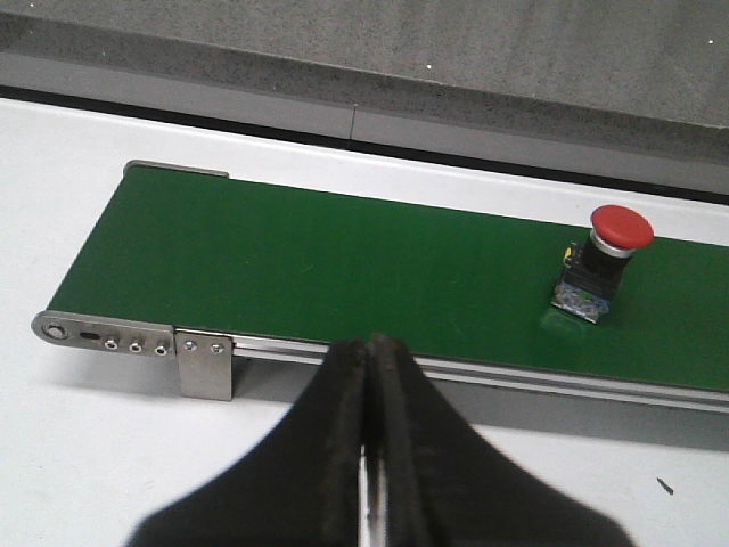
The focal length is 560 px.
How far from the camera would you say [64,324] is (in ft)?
1.066

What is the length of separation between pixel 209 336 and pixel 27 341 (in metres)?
0.150

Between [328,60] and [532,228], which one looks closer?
[532,228]

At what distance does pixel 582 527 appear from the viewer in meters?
0.059

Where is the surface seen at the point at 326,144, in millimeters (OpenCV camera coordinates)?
(-43, -116, 621)

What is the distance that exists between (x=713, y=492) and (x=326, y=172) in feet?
1.373

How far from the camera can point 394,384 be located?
0.319 ft

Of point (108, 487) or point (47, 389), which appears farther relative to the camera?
point (47, 389)

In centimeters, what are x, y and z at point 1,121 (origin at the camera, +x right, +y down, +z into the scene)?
(-35.9, -12.5, 55.6)

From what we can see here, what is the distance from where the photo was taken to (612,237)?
351 millimetres

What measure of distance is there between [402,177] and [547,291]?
23.8 centimetres

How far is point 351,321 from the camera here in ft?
1.161

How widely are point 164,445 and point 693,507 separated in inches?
13.61

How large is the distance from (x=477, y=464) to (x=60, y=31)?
1.960ft

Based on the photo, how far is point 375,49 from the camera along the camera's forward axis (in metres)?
0.580

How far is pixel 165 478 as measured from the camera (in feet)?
1.099

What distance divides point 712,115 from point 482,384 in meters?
0.427

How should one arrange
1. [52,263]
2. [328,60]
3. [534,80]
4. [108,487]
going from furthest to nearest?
1. [534,80]
2. [328,60]
3. [52,263]
4. [108,487]

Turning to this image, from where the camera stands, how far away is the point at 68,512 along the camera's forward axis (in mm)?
314

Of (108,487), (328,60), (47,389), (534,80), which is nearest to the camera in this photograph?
(108,487)

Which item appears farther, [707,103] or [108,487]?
[707,103]

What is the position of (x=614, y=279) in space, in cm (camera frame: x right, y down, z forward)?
(16.4, 2.1, 37.0)

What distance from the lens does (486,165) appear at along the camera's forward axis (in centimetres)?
63.0
